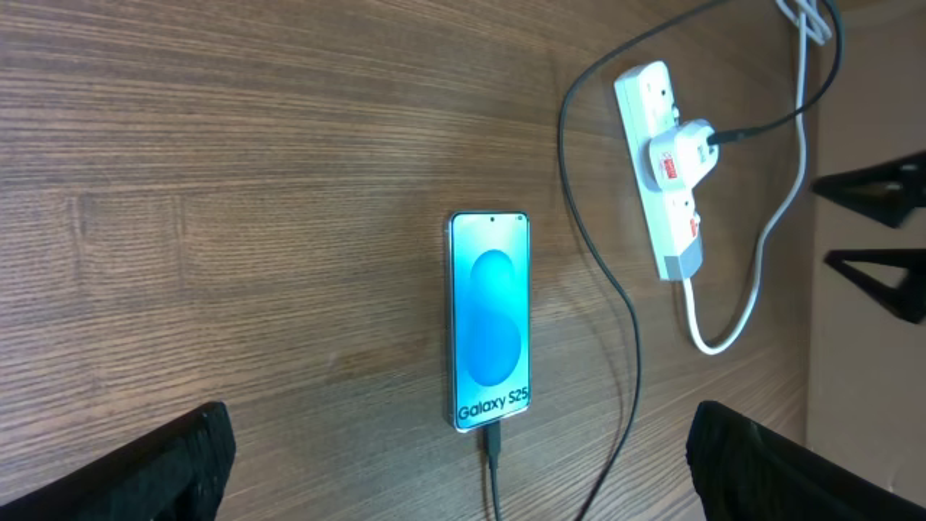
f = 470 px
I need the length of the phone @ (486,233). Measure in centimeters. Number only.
14.5
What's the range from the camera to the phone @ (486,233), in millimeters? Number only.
317
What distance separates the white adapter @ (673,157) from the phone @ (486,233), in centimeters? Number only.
18.7
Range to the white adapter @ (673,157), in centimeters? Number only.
38.7
